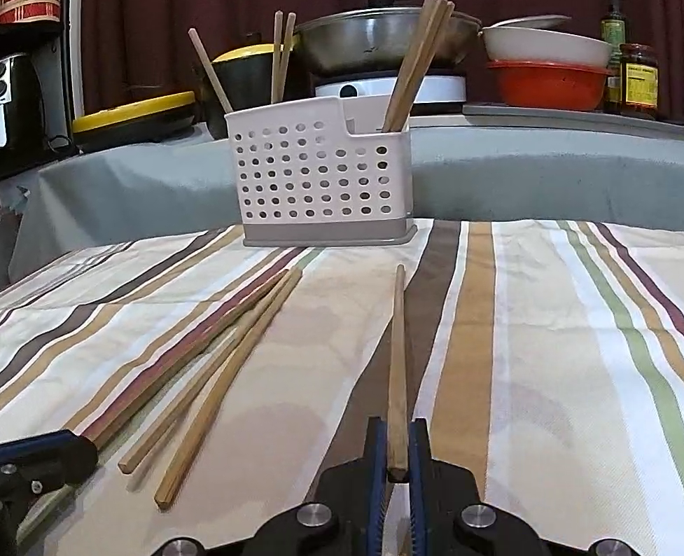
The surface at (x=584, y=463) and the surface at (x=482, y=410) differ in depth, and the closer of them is the surface at (x=584, y=463).
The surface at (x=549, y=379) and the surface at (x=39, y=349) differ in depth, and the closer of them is the surface at (x=549, y=379).
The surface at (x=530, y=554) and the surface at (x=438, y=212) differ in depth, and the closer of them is the surface at (x=530, y=554).
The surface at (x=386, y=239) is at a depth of 41.1 cm.
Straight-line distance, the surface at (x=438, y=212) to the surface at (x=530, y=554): 51.1 cm.
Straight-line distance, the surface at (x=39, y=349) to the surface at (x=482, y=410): 32.6 cm.
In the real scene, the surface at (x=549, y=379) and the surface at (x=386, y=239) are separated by 25.0 cm, point to point.
